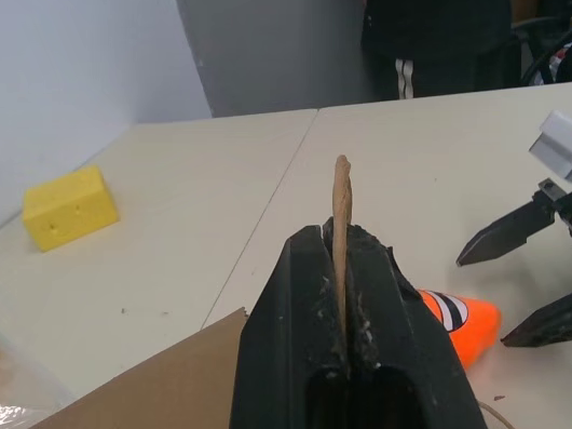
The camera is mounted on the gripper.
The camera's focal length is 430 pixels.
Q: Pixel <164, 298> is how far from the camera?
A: 41.0 cm.
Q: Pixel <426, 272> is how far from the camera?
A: 34.0 cm.
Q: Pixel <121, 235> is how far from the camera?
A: 52.1 cm.
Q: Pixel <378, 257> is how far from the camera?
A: 7.5 cm.
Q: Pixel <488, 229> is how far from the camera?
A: 28.8 cm.
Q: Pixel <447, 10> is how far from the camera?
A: 84.0 cm.
